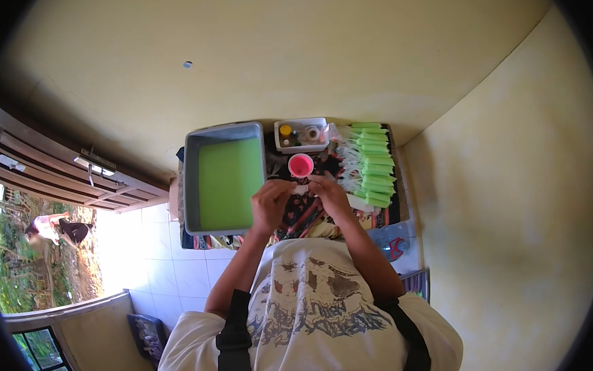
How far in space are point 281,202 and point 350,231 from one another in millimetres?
172

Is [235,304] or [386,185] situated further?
[386,185]

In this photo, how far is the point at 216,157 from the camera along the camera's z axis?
0.806 m

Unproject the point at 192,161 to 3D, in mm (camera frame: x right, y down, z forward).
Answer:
(-390, -92, 707)

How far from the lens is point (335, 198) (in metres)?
0.490

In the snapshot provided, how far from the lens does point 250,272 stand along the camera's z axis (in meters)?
0.449

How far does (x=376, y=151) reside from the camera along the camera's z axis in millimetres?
806

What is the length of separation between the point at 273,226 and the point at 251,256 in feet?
0.286

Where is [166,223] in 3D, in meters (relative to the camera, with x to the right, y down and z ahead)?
(-1.053, 0.306, 1.438)

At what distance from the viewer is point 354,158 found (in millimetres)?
817

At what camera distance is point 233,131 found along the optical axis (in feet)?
2.418

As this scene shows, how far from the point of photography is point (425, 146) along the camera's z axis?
101.1 centimetres

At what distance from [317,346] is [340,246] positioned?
352mm

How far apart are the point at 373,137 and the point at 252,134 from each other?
1.609ft

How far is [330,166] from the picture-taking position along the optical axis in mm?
854

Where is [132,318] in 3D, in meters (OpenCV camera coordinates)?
(-1.524, 1.234, 1.166)

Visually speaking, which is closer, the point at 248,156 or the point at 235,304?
the point at 235,304

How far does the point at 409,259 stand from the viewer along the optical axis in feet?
3.882

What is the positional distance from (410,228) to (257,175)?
102.5 cm

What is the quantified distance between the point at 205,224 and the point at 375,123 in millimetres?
875
